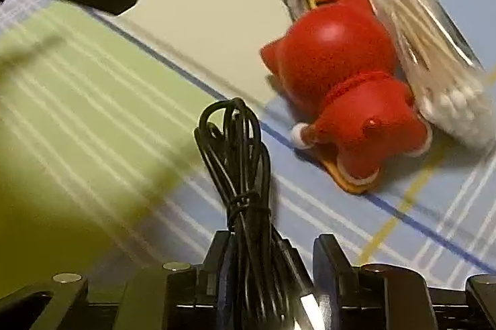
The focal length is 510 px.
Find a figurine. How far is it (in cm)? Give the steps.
Pixel: (336, 60)
Endpoints: (307, 12), (379, 172)
Size in pixels = sqrt((379 - 307)^2 + (172 - 12)^2) = 175 px
Physical size ≈ 6.6 cm
Depth = focal length * physical size / size in pixels = 510 * 6.6 / 175 = 19.2 cm
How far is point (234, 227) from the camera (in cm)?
14.3
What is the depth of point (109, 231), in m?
0.17
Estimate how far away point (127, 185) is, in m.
0.18
